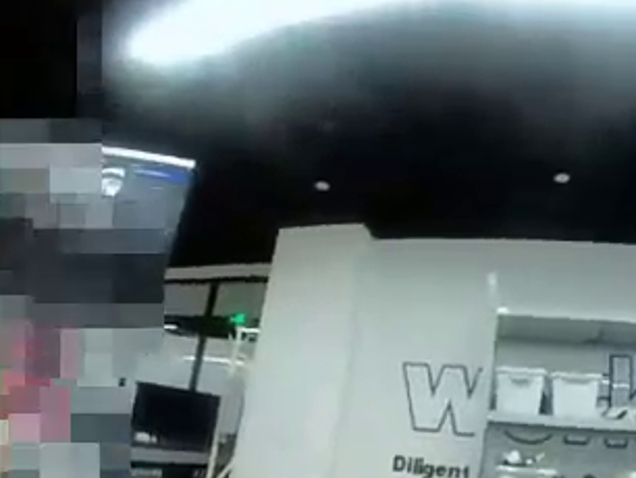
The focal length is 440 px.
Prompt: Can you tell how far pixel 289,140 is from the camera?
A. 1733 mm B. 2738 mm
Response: B

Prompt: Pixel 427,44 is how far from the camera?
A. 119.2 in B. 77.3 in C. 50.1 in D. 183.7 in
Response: B

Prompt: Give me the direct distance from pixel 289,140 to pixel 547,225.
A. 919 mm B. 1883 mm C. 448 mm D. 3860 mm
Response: B

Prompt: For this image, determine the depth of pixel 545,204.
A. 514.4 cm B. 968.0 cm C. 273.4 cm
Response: C

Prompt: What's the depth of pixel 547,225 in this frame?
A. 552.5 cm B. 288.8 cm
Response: B

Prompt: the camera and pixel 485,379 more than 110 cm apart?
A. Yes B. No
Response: A

